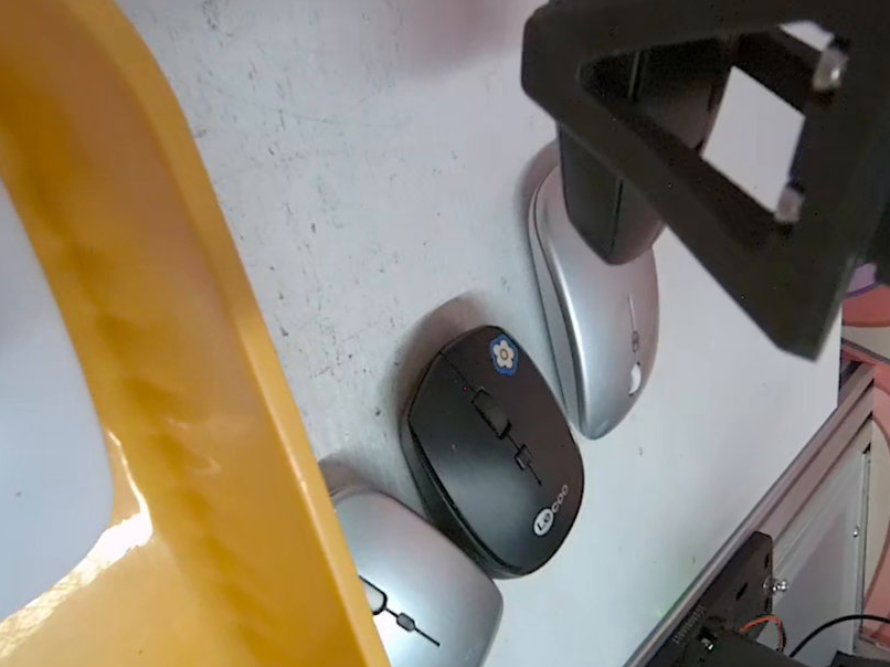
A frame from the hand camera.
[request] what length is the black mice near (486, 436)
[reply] 8.4 cm
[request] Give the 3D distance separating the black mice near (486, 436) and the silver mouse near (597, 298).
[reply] 7.0 cm
